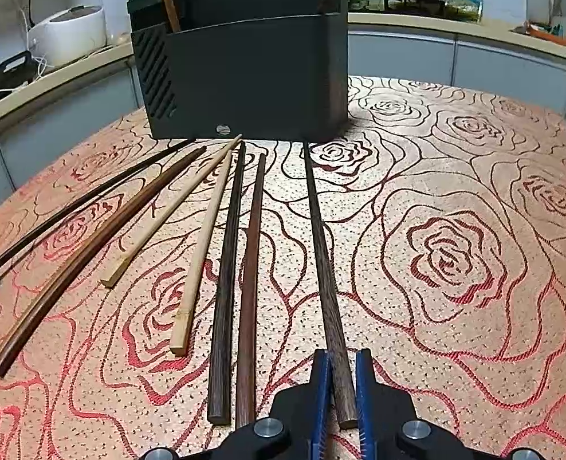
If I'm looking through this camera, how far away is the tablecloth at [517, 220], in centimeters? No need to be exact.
19 cm
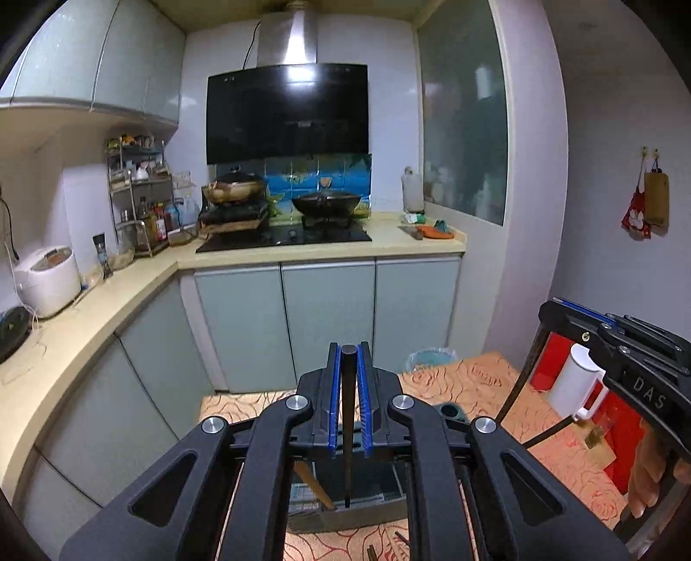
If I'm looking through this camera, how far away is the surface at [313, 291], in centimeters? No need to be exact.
104 cm
